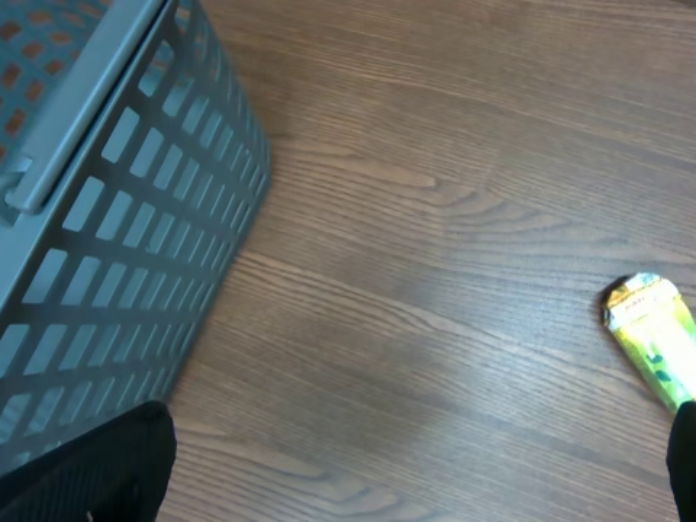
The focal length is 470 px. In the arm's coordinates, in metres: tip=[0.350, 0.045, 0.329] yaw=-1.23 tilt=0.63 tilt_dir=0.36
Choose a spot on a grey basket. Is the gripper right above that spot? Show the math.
Grey basket: pixel (77, 193)
Where the gripper would land: (415, 365)
Gap right in the image ≈ -0.144 m
Gap up in the image ≈ 0.080 m
Image right, in the arm's axes = (cos(yaw), sin(yaw)) = (cos(-1.23), sin(-1.23)) = (0.334, -0.942)
Image up, in the arm's axes = (-sin(yaw), cos(yaw)) = (0.942, 0.334)
Move = gap right * image right + gap up * image up = -0.144 * (0.334, -0.942) + 0.080 * (0.942, 0.334) = (0.027, 0.162) m
Target = tip + move = (0.350, 0.045) + (0.027, 0.162) = (0.377, 0.207) m
Distance to move = sqrt(0.027^2 + 0.162^2) = 0.164 m
Lined up (within 0.02 m)? 0.164 >= 0.02, so no
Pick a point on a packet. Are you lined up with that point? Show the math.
Packet: pixel (650, 324)
Where the gripper would land: (415, 365)
Gap right in the image ≈ 0.195 m
Gap up in the image ≈ 0.036 m
Image right, in the arm's axes = (cos(yaw), sin(yaw)) = (cos(-1.23), sin(-1.23)) = (0.334, -0.942)
Image up, in the arm's axes = (-sin(yaw), cos(yaw)) = (0.942, 0.334)
Move = gap right * image right + gap up * image up = 0.195 * (0.334, -0.942) + 0.036 * (0.942, 0.334) = (0.099, -0.172) m
Target = tip + move = (0.350, 0.045) + (0.099, -0.172) = (0.449, -0.127) m
Distance to move = sqrt(0.099^2 + (-0.172)^2) = 0.198 m
Lined up (within 0.02 m)? 0.198 >= 0.02, so no
